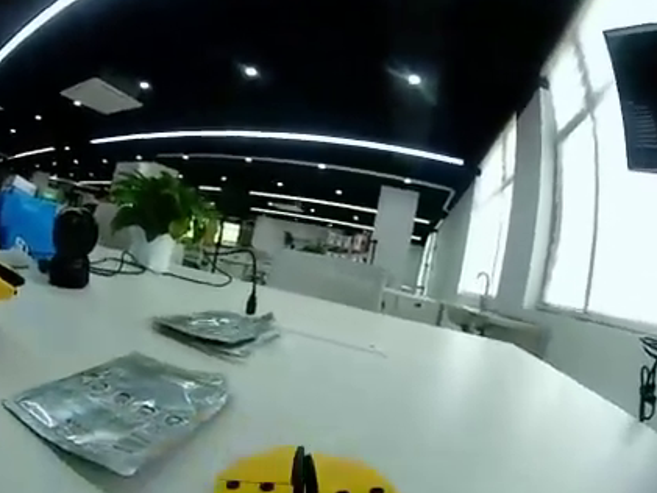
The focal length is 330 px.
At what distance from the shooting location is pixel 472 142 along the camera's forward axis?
3747 mm

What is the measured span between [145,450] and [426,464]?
0.188 m

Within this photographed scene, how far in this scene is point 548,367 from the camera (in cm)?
59.3

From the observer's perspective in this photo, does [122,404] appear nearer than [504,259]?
Yes

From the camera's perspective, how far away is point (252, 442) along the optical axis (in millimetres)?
186

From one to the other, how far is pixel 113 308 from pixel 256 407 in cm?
30.5

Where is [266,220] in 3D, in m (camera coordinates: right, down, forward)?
(-1.004, -0.429, 5.304)

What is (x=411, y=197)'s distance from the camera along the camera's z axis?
5.152 m

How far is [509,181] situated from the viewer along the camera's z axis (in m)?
2.864

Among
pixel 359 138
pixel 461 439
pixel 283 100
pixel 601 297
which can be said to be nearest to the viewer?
pixel 461 439

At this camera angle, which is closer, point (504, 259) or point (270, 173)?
point (504, 259)

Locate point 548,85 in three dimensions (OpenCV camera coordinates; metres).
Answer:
(1.629, -1.277, 1.856)

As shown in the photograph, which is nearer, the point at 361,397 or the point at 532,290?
the point at 361,397

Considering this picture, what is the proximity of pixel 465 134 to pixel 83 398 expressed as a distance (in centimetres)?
420.9

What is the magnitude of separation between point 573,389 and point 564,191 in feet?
5.912

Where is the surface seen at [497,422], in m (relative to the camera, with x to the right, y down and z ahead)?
(0.182, 0.179, 0.281)

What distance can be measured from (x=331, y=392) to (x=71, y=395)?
236 mm

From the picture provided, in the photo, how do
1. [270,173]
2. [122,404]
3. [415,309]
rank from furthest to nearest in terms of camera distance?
1. [270,173]
2. [415,309]
3. [122,404]

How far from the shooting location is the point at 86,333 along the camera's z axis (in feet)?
0.929

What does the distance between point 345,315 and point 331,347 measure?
31.8cm

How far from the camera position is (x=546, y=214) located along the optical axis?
1.897 meters

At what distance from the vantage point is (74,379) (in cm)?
17.6

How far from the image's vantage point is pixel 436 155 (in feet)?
13.530
